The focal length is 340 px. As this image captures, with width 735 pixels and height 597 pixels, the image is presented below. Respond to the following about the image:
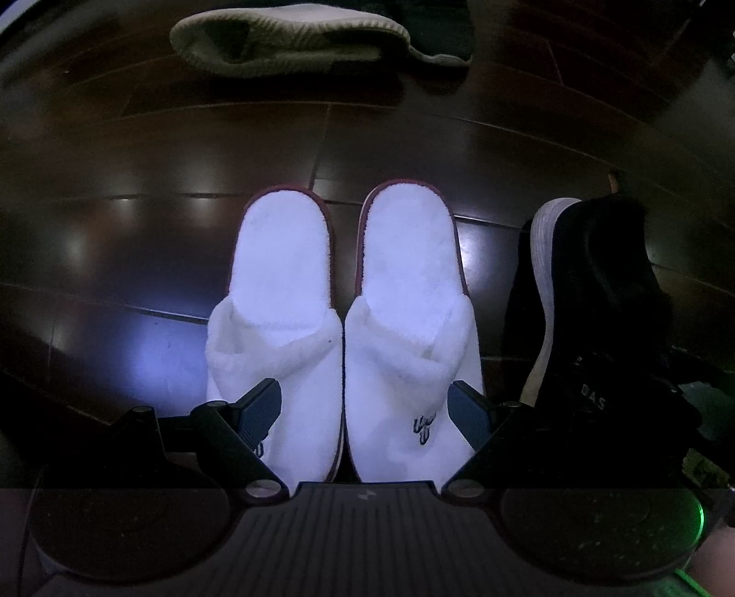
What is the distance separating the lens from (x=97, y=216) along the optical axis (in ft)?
0.930

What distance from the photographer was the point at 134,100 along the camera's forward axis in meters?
0.308

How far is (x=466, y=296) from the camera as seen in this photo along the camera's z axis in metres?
0.261

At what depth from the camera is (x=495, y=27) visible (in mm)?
345

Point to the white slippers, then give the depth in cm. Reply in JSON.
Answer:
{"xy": [306, 375], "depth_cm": 24.0}

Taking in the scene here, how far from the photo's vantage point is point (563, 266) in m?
0.213

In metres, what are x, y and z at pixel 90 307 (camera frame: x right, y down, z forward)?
(-0.291, -0.001, 0.270)

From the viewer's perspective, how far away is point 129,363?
0.265 meters

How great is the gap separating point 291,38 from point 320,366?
0.307 metres

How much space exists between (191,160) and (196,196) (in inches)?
1.79

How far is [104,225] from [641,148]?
69.3 cm

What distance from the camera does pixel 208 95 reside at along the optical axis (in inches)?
12.15

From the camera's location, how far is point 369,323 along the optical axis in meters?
0.254

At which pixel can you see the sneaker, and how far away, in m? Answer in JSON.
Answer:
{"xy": [593, 294], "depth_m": 0.188}

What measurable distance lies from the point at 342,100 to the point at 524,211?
0.716ft

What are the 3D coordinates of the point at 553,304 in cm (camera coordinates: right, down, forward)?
(13.4, -0.3, 22.1)

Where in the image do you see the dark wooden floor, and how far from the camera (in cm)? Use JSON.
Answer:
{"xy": [138, 257], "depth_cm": 27.9}
